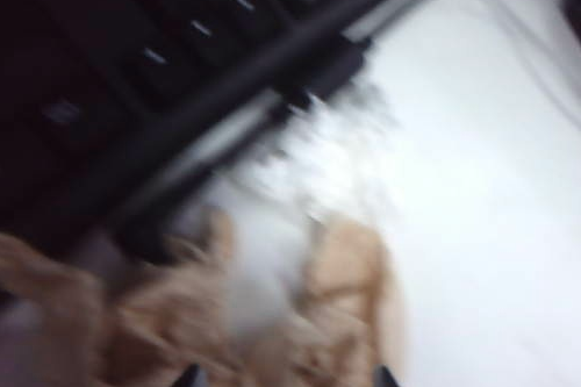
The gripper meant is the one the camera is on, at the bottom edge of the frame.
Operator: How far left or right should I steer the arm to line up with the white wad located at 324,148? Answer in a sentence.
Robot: To be in line with the white wad located at 324,148, the fingertips should slide 4 millimeters to the right.
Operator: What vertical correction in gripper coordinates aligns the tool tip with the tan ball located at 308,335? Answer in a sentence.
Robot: The TCP, moving up or down in gripper coordinates to center on the tan ball located at 308,335, needs to go 43 millimeters down.
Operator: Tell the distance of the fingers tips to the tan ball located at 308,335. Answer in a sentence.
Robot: The distance separating the tan ball located at 308,335 from the fingertips is 64 millimeters.
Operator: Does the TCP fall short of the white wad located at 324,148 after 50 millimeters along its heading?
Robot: Yes.
